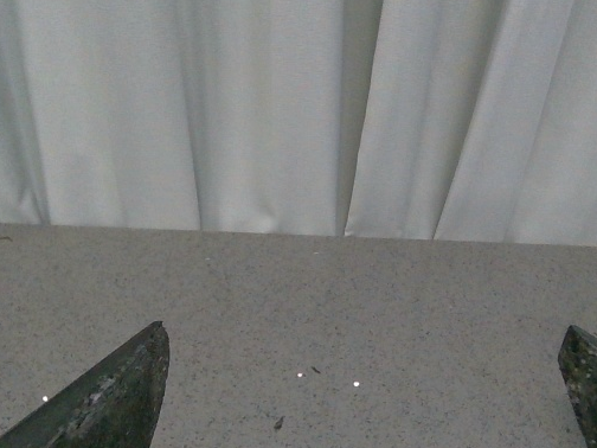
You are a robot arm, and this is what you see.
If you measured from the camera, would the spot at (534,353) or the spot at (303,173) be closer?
The spot at (534,353)
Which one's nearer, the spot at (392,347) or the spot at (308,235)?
The spot at (392,347)
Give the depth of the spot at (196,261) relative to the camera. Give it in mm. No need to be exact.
598 mm
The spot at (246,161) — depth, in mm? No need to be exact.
620 mm
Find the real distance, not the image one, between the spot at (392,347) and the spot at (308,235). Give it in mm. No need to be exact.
231 mm
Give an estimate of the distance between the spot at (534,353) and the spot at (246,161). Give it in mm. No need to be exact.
407 mm
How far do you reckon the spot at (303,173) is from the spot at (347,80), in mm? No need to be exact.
127 mm
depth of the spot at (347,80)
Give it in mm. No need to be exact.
572 mm
